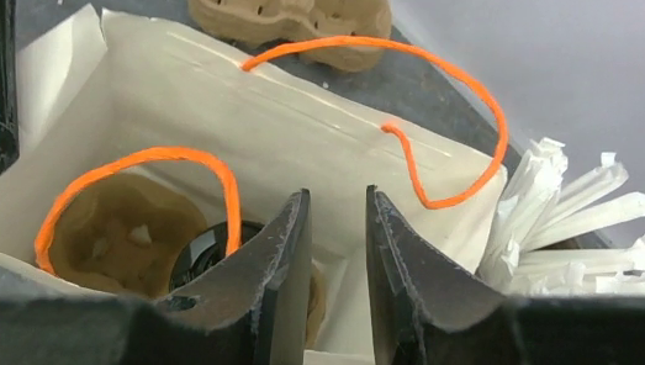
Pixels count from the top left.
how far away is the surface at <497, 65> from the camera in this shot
~0.646 meters

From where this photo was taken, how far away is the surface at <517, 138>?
~0.674 meters

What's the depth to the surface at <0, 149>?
~0.218 meters

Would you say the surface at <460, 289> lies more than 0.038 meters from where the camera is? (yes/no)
Yes

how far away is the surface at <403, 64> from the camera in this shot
~0.660 meters

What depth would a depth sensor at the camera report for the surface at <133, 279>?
~0.448 meters

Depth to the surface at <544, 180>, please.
~0.341 meters

